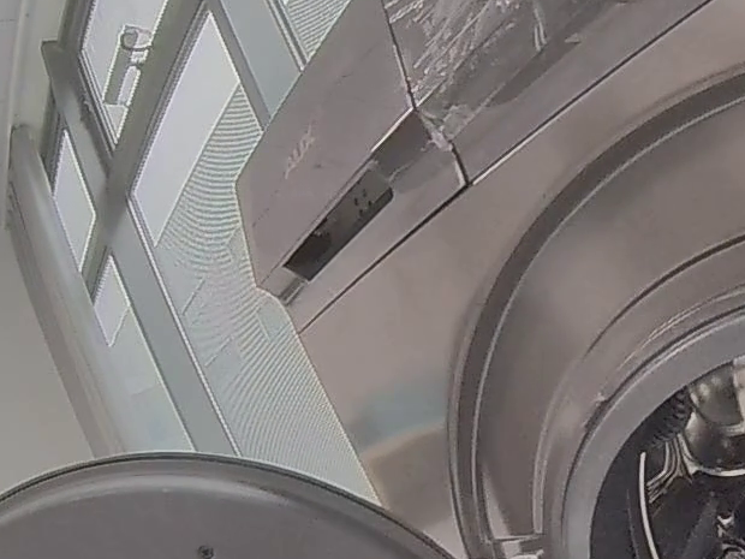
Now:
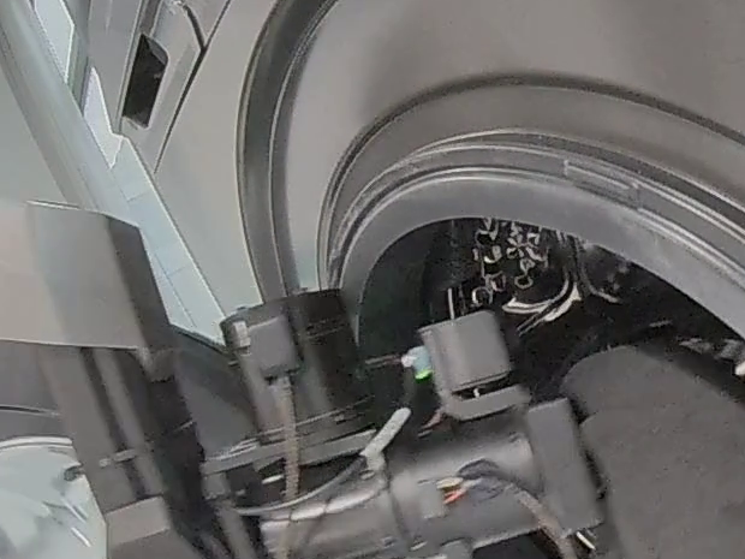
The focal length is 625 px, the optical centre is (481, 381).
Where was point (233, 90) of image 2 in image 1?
[504, 224]
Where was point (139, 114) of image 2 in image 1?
[308, 263]
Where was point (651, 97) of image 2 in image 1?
out of view
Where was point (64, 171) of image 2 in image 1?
[69, 360]
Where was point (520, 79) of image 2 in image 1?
out of view
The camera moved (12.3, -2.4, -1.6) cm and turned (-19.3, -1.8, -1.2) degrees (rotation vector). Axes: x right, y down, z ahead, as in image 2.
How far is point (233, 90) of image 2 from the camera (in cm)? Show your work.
In image 1: (504, 224)
Lens distortion: too large to triangulate
Depth by eye: about 24.4 cm
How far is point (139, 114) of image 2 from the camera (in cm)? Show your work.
In image 1: (308, 263)
Lens distortion: too large to triangulate
Depth by eye: about 35.3 cm
